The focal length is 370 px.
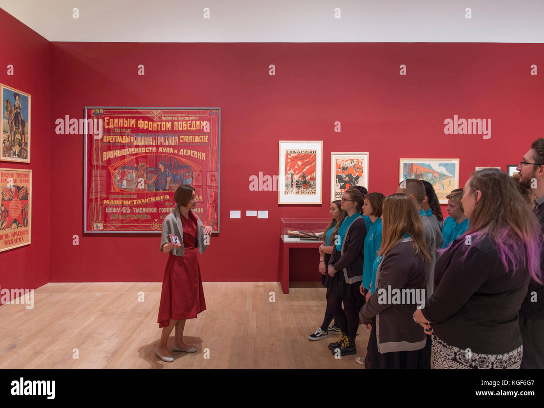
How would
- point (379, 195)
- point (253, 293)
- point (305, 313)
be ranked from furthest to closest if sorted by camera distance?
point (253, 293), point (305, 313), point (379, 195)

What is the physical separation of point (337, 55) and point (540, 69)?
379cm

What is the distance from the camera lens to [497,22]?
7.25m

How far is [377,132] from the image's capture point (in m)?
6.93

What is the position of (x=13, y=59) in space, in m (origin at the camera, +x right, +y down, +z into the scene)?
(-3.88, -2.17, 5.62)

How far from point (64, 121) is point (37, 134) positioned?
56 centimetres

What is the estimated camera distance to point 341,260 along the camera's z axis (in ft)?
12.4

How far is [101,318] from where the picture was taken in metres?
5.00

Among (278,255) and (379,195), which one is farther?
(278,255)

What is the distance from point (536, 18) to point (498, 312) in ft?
26.0

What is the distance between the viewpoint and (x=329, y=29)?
23.5 feet

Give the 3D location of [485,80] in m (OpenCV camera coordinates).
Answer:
(3.97, -2.28, 6.93)

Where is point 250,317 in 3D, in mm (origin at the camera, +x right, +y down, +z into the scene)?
(-290, 1546, 5079)

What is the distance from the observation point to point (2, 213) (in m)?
5.41

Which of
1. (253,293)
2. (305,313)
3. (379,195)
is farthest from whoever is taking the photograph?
(253,293)

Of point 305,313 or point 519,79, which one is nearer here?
point 305,313

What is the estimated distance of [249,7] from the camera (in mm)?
7071

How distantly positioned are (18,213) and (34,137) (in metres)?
1.32

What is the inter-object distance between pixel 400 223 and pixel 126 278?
5755 millimetres

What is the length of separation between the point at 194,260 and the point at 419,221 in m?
2.36

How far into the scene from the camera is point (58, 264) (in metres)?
6.74

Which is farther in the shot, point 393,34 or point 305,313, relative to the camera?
point 393,34

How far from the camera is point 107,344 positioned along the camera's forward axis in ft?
13.7
